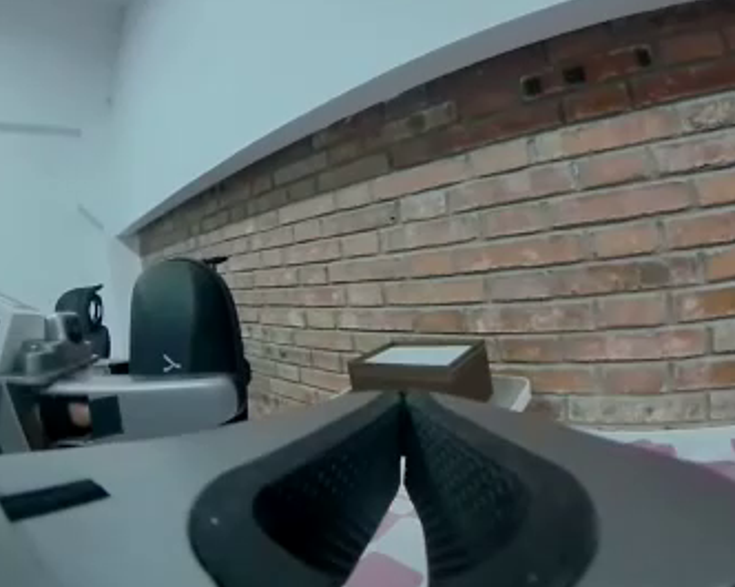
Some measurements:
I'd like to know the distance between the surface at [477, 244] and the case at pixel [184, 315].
0.528 m
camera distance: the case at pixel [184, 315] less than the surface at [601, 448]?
No
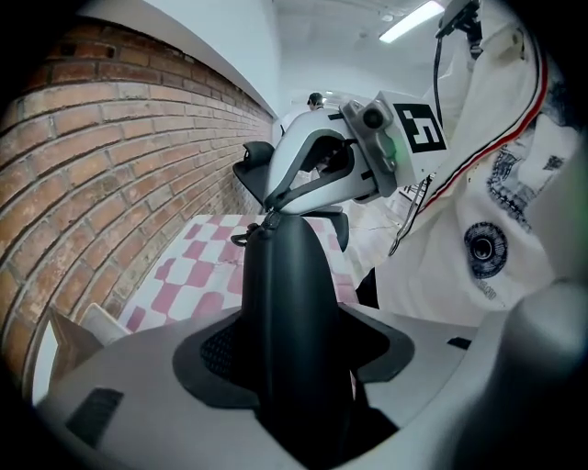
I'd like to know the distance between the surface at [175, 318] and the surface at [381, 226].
2.581 m
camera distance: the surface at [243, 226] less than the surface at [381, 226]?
Yes
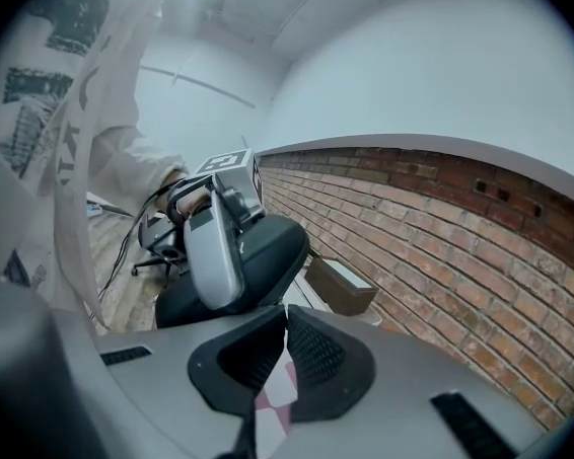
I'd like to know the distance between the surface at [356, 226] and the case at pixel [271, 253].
0.598 m
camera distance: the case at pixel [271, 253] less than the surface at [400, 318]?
Yes
